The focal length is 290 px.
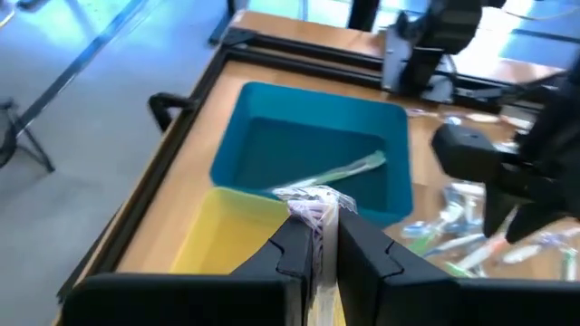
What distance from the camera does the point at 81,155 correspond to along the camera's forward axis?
1415mm

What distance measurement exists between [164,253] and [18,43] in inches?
90.24

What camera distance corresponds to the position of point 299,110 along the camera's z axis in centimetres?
47.7

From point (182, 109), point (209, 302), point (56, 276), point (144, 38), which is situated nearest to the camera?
point (209, 302)

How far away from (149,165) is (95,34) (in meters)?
2.050

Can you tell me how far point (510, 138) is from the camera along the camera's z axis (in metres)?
0.498

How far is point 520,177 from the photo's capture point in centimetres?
23.6

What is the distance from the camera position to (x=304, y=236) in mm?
77

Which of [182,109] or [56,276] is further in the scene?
[56,276]

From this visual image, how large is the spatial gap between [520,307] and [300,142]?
442mm

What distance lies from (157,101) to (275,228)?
0.279 m

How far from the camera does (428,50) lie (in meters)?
0.459

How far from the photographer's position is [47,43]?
1.845 meters

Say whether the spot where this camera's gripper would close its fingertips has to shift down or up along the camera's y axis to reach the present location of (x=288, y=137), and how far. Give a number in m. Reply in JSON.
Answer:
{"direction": "up", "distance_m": 0.066}

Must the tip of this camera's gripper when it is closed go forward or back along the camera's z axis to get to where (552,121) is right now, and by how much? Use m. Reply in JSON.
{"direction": "forward", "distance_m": 0.114}

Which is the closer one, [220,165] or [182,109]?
[220,165]

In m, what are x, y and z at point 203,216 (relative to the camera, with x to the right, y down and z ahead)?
(-0.106, 0.061, 0.349)

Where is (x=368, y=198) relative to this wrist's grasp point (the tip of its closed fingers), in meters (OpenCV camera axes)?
(0.100, 0.029, 0.316)

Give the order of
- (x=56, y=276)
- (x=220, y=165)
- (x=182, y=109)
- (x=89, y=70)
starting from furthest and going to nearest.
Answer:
1. (x=89, y=70)
2. (x=56, y=276)
3. (x=182, y=109)
4. (x=220, y=165)

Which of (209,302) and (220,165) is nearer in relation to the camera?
(209,302)

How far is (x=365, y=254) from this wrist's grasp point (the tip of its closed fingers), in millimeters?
42

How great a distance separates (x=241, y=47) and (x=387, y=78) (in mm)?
282

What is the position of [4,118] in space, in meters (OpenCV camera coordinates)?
(-1.136, -0.189, 1.148)

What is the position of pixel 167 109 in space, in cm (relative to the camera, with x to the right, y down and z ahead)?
(-20.7, -9.4, 48.3)

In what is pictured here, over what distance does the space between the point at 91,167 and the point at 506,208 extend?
160.1cm

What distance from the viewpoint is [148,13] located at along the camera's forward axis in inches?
81.70

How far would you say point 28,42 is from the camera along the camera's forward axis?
1.833 metres
